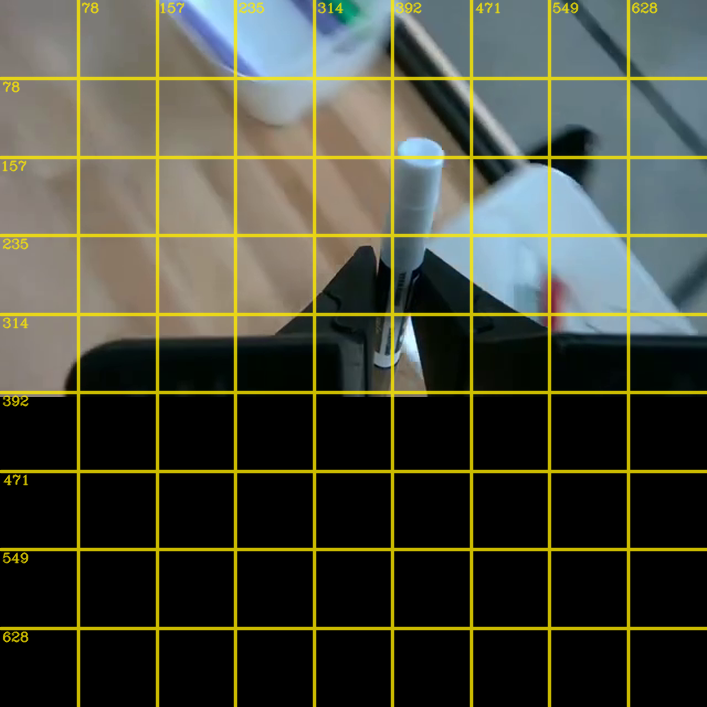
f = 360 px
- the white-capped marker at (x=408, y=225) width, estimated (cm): 1.0
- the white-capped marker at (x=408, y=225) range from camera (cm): 7.8
